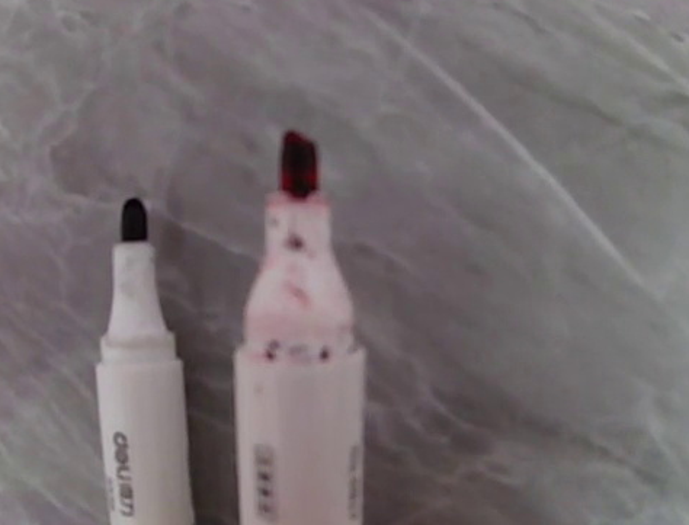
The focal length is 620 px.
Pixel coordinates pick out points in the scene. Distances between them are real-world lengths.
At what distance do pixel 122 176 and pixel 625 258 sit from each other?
8.8cm

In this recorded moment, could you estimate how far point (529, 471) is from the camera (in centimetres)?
9.2

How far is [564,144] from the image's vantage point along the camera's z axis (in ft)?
0.305

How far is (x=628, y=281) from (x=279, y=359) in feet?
0.194

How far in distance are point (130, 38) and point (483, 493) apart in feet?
0.340

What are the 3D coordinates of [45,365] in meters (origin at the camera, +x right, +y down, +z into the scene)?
(-0.058, 0.019, 0.107)

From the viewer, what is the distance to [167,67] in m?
0.105

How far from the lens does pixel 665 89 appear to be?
0.295 ft

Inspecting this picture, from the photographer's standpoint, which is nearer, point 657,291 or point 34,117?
point 657,291

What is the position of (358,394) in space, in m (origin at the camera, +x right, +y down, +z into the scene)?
(0.002, 0.015, 0.069)

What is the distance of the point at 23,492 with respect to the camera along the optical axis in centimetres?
10.8

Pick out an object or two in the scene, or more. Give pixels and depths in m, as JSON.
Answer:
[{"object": "white pen", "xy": [297, 431], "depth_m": 0.065}]

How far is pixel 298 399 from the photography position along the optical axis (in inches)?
2.54

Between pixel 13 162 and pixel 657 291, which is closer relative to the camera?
pixel 657 291

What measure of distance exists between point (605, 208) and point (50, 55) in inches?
4.28

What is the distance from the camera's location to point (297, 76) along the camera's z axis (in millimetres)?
101

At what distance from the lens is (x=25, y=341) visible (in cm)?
10.8
